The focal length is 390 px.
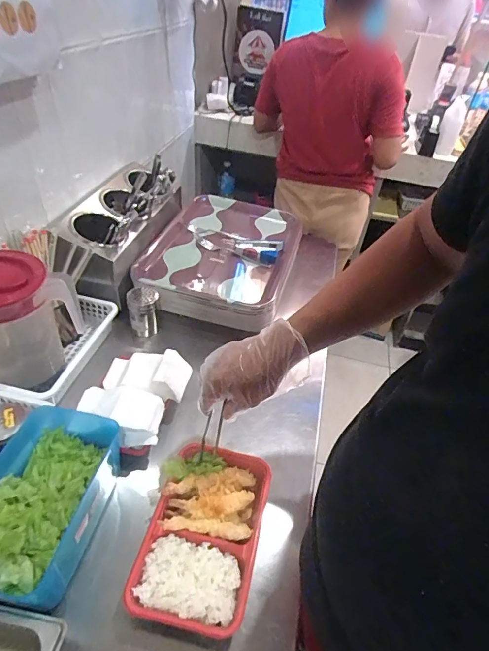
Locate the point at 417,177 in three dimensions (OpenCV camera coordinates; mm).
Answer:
(674, -576, 1503)

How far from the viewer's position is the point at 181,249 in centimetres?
95.4

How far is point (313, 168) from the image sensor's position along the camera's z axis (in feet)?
4.257

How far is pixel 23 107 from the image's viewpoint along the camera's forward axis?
67.3 centimetres

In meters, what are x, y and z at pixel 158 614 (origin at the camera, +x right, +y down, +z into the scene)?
(-0.095, 0.324, 0.449)

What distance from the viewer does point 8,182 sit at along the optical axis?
0.710 metres

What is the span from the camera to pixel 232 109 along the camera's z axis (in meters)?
1.600

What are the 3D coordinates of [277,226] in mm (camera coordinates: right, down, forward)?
(92, -280, 1105)

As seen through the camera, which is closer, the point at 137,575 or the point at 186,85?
the point at 137,575

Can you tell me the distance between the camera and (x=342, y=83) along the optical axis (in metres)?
1.144

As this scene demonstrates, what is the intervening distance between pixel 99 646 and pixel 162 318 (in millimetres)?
549

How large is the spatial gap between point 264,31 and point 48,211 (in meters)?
1.630

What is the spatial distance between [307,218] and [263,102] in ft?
1.446

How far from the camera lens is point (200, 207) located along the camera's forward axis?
109.7 centimetres

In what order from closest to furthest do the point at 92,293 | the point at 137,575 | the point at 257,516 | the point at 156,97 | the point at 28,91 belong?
1. the point at 137,575
2. the point at 257,516
3. the point at 28,91
4. the point at 92,293
5. the point at 156,97

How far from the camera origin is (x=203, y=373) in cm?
53.9

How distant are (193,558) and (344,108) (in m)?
1.228

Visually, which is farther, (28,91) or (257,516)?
(28,91)

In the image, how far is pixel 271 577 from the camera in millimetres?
514

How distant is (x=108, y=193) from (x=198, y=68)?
2.639 ft

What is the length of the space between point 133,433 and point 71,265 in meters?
0.349

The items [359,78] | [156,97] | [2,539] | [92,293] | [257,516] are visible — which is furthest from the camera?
[156,97]

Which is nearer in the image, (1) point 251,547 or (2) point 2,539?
(2) point 2,539
